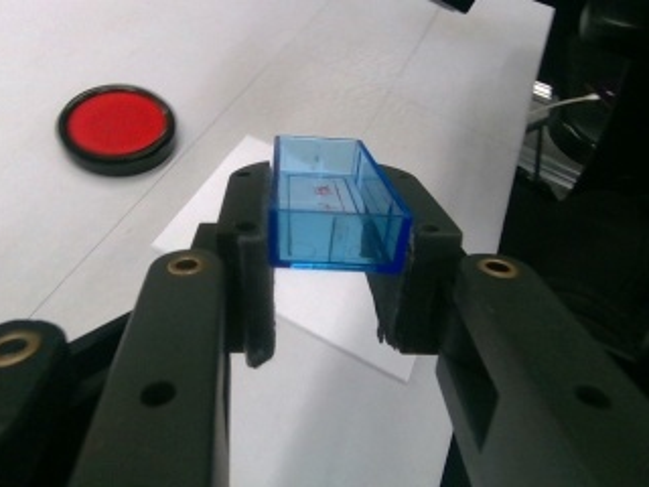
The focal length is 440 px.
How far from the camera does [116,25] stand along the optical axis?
0.32 metres

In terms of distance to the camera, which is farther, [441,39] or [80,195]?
[441,39]

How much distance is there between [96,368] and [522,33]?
1.634 ft

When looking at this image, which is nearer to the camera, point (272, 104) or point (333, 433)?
point (333, 433)

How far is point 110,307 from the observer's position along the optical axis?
204 millimetres

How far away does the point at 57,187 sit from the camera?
9.18 inches

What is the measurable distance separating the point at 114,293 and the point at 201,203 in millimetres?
70

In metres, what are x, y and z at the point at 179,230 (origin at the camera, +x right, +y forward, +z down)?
(-0.080, 0.235, -0.007)

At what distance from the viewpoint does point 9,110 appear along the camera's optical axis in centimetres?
25.5

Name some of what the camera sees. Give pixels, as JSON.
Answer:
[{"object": "clear blue cap", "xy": [329, 203]}]

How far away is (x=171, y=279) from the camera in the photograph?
0.07 meters

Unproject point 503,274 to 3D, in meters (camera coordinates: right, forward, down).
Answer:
(0.032, 0.082, 0.006)

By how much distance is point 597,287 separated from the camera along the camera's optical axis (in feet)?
0.89

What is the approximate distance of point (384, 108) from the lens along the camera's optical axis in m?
0.33

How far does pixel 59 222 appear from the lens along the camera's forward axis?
0.22 meters

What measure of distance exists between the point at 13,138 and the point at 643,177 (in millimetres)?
518
